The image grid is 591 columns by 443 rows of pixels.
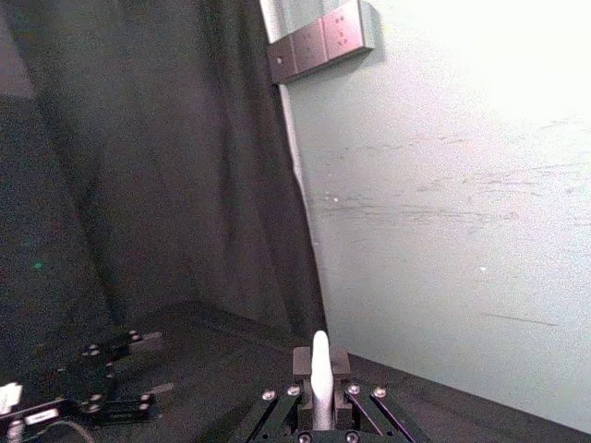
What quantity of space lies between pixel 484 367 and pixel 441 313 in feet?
0.421

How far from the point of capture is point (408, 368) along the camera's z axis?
0.850 metres

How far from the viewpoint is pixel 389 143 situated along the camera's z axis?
0.742 m

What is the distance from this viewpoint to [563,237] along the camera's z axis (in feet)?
1.882

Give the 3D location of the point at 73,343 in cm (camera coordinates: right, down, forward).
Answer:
(-45.8, 25.2, 74.5)

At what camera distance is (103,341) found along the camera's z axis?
0.399m

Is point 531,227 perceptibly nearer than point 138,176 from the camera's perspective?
Yes

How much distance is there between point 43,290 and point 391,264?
0.717m

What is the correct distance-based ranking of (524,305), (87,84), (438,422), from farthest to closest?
(87,84)
(524,305)
(438,422)

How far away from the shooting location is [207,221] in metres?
0.886

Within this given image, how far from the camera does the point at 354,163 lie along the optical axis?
2.670ft

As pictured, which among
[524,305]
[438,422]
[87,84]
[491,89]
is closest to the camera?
[438,422]

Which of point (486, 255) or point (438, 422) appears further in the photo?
point (486, 255)

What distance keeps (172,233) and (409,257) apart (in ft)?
1.775

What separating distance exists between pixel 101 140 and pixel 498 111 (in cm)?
75.3

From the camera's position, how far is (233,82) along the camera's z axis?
86.1cm

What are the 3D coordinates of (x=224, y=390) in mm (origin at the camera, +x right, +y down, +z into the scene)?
(-97, 233, 498)

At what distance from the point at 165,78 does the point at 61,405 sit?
2.226ft

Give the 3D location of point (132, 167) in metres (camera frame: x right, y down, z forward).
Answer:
(-0.355, -0.119, 0.790)

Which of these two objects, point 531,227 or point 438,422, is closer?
point 438,422

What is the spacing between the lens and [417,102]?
2.236ft

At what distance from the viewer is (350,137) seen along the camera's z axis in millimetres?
805

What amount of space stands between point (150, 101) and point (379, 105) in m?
0.491
